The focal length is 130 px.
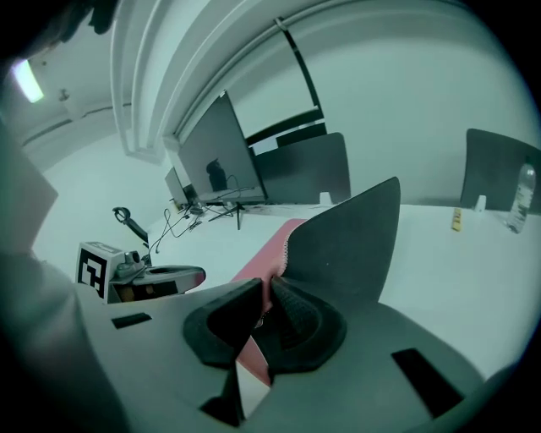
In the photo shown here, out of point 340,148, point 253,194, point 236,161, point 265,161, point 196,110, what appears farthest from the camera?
point 196,110

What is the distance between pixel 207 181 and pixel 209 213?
32.0 cm

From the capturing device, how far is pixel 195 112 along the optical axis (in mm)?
1020

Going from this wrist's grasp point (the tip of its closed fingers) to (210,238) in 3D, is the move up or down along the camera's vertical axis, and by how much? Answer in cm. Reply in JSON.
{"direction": "down", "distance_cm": 6.3}

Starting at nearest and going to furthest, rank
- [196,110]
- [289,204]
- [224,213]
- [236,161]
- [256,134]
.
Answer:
[236,161], [289,204], [224,213], [256,134], [196,110]

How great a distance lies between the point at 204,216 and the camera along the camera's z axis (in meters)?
0.835

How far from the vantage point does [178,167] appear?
1.486m

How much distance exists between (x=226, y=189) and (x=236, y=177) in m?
0.112

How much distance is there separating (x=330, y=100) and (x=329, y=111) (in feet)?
0.186

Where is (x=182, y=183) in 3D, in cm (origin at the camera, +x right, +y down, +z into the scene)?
(-115.3, -38.2, 153.0)

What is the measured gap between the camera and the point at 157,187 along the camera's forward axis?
187.8cm

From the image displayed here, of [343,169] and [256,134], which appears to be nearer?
[343,169]

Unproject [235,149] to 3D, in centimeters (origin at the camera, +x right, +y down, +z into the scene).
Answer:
(-10.2, -20.1, 38.0)

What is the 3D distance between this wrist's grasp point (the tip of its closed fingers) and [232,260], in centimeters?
28.8

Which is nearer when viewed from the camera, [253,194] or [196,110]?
[253,194]

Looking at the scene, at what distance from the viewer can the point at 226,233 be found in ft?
1.728

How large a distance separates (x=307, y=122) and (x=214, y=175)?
560 mm

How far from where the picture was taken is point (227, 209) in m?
0.812

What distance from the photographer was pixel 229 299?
2.63 inches

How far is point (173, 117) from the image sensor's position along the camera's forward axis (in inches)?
40.32

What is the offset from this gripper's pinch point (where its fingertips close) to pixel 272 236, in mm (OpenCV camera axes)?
(24, 25, 299)

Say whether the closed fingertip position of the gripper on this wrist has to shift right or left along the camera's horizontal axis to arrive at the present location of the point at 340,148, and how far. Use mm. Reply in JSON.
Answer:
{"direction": "right", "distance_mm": 233}

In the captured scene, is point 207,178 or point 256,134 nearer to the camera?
point 207,178

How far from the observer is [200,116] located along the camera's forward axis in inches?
39.85

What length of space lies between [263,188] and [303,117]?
51.7 centimetres

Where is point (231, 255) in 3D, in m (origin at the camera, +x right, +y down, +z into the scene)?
(-0.113, 0.138, 0.383)

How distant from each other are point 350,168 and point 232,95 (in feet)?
3.103
